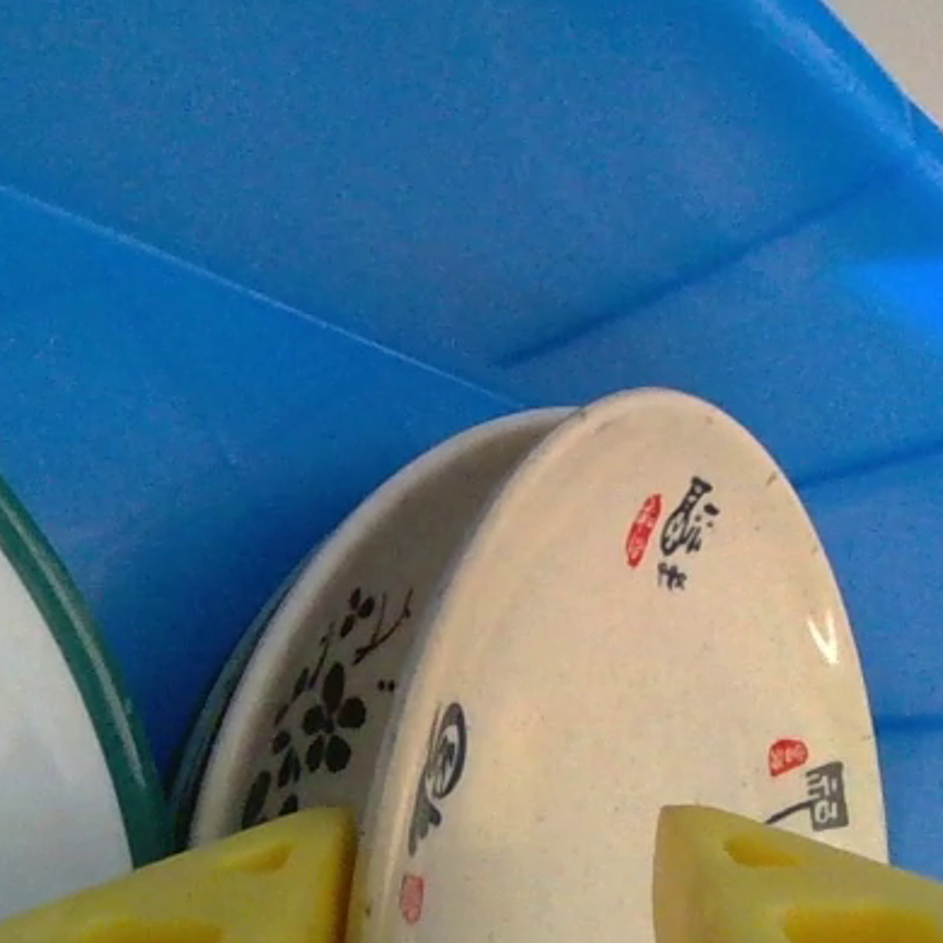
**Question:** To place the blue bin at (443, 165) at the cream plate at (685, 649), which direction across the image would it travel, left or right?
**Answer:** right

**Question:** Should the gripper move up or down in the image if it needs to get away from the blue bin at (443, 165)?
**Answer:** down

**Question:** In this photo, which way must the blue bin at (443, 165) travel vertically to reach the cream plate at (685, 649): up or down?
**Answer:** down

